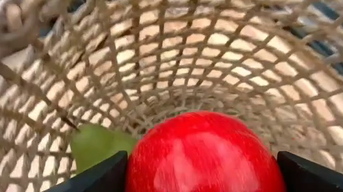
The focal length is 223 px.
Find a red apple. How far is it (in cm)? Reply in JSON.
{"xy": [203, 178], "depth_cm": 7.9}
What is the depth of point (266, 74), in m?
0.253
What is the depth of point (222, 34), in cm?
23.4
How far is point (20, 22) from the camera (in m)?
0.095
